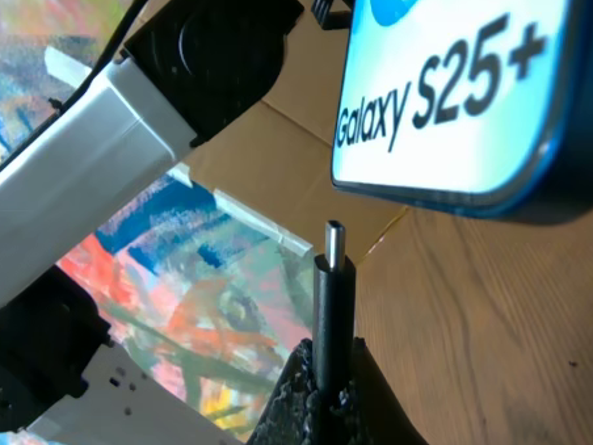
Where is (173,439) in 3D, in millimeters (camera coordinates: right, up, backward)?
(-91, -161, -318)

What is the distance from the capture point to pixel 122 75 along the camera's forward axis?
0.195 meters

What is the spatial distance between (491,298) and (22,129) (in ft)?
2.949

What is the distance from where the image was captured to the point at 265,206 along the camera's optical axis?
86.3 centimetres

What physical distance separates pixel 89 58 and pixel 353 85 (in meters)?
0.841

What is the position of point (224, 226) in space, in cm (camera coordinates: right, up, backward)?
(-14.8, -0.9, -89.9)

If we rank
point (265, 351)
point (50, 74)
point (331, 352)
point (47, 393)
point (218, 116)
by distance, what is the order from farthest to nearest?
point (265, 351) > point (50, 74) > point (47, 393) > point (218, 116) > point (331, 352)

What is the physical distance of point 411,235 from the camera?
748mm

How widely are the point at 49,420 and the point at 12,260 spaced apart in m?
0.110

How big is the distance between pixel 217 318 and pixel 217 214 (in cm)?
28.3

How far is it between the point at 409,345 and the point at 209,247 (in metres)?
0.507

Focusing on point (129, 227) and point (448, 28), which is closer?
point (448, 28)

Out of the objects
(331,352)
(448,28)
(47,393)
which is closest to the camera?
(448,28)

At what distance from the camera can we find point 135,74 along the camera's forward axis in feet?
0.643

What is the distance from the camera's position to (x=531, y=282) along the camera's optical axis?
17.38 inches

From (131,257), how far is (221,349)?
0.318 m

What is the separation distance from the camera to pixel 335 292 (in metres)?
0.076

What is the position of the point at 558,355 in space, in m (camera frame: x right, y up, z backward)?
(0.236, -0.120, -0.369)

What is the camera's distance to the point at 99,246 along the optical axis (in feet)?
3.135

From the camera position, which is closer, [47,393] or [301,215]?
[47,393]

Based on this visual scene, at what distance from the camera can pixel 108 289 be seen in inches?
39.87

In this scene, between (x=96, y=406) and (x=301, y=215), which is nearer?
(x=96, y=406)

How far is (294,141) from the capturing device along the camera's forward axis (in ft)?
2.587
